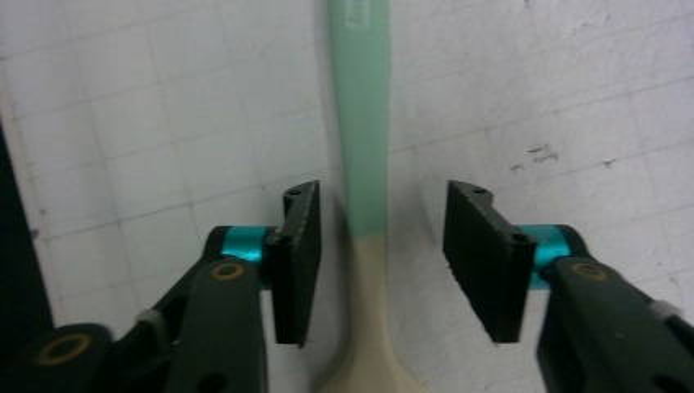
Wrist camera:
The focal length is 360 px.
### How far is the mint-green handle at (x=360, y=123) from where the picture was taken in centimeters? Round it.
About 11 centimeters.

### what is distance between the spot at pixel (x=274, y=341) and the mint-green handle at (x=360, y=123)
In centimeters, please. Round it.
That's roughly 7 centimeters.

### The spot at pixel (x=239, y=53) or the spot at pixel (x=308, y=262), farther from camera?
Farther: the spot at pixel (x=239, y=53)

### Looking at this photo, what's the depth of the spot at pixel (x=274, y=341) in centimeters? Round it.
I'd say 11 centimeters.

### What's the distance to the spot at pixel (x=485, y=365) from the camera position in centimeters? Round it.
11 centimeters, roughly.

### what is distance of the spot at pixel (x=113, y=221) to the camera
In centimeters, please. Round it.
11 centimeters or so.

